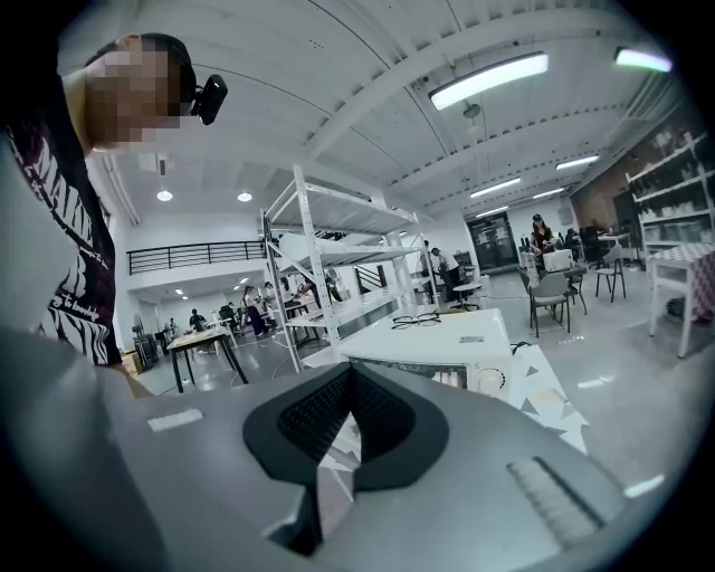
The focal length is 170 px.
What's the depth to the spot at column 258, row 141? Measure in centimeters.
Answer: about 126 cm
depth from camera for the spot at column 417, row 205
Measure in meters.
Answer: about 4.16 m
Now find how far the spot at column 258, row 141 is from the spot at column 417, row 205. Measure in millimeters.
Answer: about 3949 mm
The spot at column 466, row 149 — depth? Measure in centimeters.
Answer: about 207 cm
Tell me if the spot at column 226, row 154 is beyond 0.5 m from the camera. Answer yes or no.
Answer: yes
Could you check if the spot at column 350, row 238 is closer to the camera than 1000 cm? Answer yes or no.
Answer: yes
